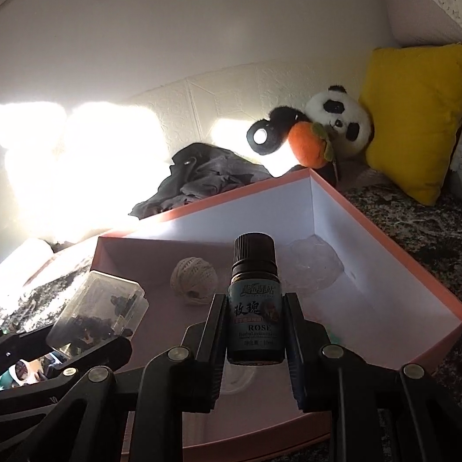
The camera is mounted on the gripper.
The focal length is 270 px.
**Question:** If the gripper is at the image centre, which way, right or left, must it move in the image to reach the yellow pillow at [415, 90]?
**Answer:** Right

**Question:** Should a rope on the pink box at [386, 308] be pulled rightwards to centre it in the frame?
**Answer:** No

